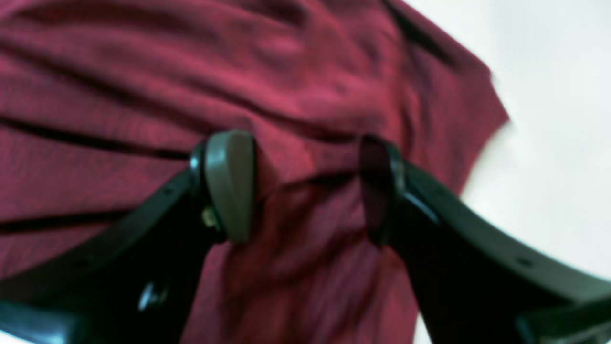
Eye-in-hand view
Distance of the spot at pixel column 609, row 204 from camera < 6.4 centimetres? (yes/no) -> No.
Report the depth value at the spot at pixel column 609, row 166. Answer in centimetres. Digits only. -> 15.9
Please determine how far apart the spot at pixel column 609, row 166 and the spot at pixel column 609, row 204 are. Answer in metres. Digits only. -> 0.024
